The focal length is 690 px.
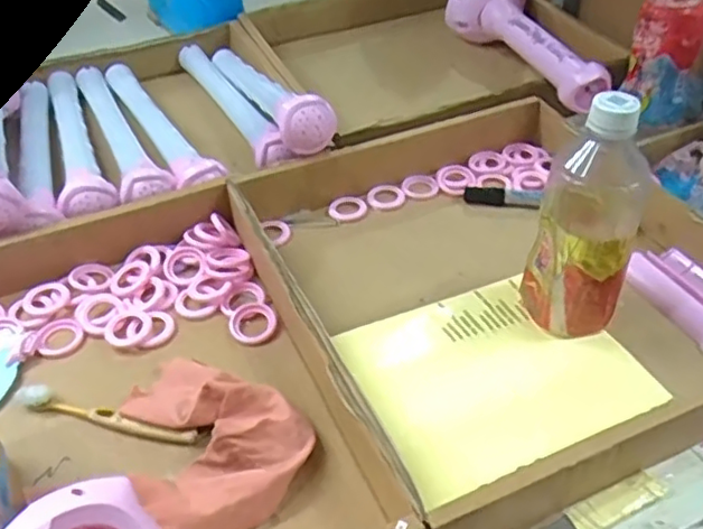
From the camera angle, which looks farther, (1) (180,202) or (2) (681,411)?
(1) (180,202)

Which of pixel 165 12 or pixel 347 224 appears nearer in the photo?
pixel 347 224

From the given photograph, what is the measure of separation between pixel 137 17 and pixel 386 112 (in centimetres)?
48.8

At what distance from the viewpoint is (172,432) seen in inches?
18.50

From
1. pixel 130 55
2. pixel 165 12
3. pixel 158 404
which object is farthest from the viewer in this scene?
pixel 165 12

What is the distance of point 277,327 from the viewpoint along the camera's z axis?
0.547 meters

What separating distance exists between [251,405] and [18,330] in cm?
22.2

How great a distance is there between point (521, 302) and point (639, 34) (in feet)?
0.974

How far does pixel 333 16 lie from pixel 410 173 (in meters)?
0.358

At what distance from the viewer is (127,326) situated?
55.0 cm

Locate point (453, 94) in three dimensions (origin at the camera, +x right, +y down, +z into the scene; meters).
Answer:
(0.120, -0.199, 0.807)

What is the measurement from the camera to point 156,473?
0.460 meters

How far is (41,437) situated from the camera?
0.479 metres

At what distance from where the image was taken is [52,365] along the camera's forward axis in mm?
527

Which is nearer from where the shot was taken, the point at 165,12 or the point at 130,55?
the point at 130,55

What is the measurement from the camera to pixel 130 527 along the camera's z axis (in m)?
0.231

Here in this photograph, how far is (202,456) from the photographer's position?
1.502 feet

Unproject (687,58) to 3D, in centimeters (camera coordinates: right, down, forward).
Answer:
(31.8, -19.4, 64.9)

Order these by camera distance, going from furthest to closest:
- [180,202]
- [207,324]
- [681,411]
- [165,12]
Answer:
[165,12] > [180,202] > [207,324] > [681,411]

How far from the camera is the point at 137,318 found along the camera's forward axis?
55.4cm

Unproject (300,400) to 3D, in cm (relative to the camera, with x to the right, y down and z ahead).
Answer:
(-3.7, 10.0, 50.4)

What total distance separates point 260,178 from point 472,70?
371 millimetres

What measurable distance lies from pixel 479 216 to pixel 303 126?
188 mm
